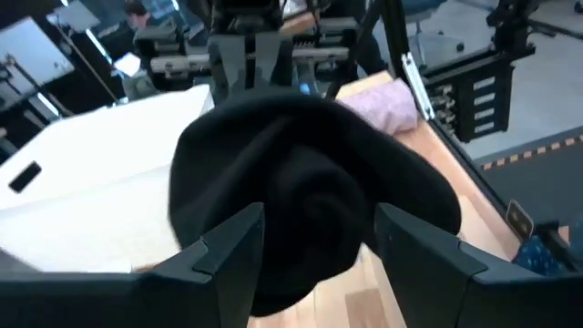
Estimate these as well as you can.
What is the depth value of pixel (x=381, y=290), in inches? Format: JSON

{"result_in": 15.5}

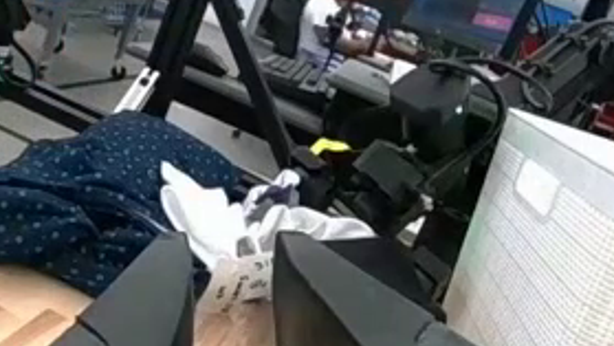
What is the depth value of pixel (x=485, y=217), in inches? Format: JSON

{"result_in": 25.4}

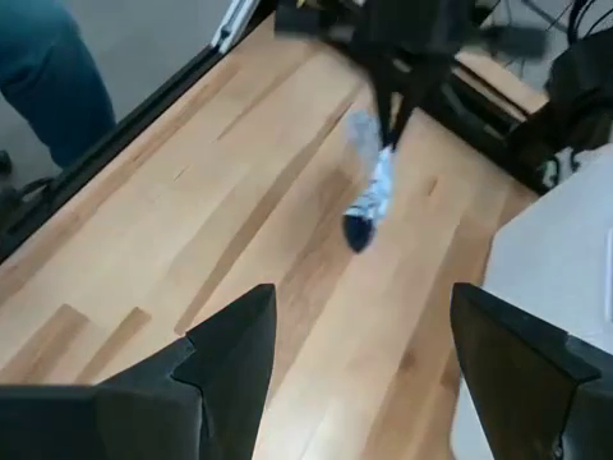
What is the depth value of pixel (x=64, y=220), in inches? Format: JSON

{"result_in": 13.8}

